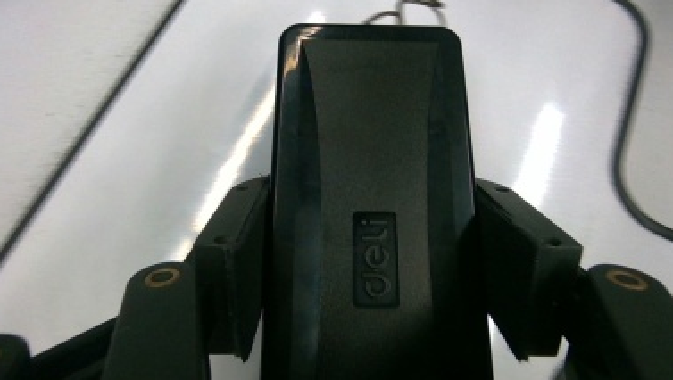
measured depth of the black block-shaped eraser at x=370, y=190 ... 0.082 m
measured depth of point x=563, y=36 ... 0.139 m
measured depth of point x=65, y=75 ... 0.136 m
measured depth of point x=168, y=289 ... 0.060 m
measured depth of point x=377, y=13 ... 0.140 m
